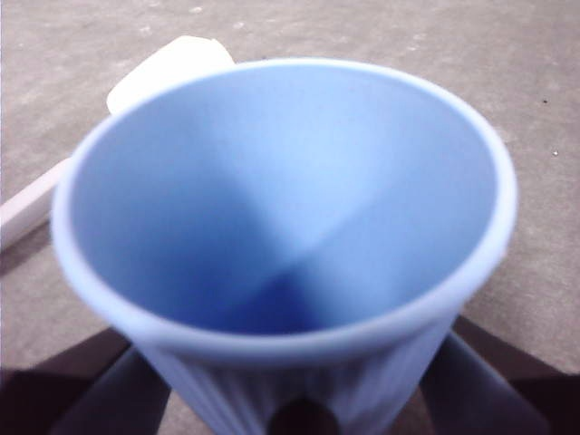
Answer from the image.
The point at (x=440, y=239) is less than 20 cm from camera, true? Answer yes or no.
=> yes
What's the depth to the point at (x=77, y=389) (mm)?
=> 55 mm
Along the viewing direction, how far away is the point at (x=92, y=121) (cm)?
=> 29.5 cm
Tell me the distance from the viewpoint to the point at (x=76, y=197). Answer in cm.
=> 7.4 cm
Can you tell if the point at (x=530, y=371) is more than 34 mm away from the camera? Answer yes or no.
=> yes
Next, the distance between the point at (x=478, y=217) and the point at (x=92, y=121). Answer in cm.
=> 29.4 cm
